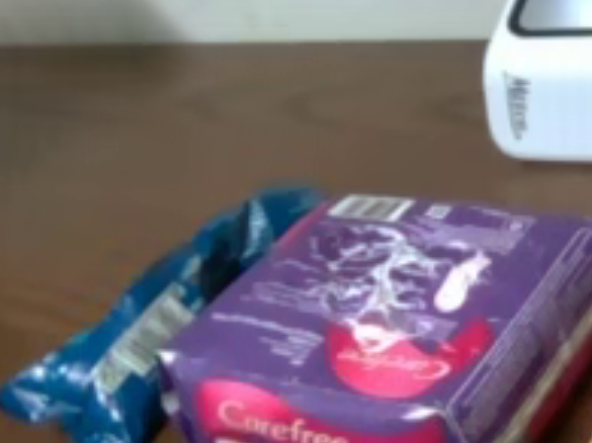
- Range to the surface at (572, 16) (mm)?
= 485
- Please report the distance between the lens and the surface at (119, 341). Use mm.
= 409
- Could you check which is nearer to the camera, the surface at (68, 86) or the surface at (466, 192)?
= surface at (466, 192)
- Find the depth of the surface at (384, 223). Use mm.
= 385
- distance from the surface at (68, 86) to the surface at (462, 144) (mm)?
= 387
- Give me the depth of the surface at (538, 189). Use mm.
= 483
